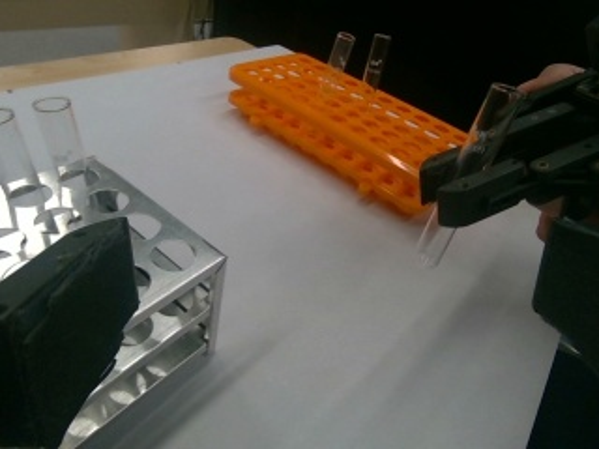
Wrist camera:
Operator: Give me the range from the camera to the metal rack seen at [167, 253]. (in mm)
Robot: 178 mm.
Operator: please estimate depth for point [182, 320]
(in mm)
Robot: 185 mm.
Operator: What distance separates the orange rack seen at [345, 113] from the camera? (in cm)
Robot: 39.0 cm.
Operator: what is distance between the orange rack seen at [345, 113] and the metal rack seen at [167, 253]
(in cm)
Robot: 26.4 cm.
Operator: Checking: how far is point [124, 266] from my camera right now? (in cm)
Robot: 8.2 cm.
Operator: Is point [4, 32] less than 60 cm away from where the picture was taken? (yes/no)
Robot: No.
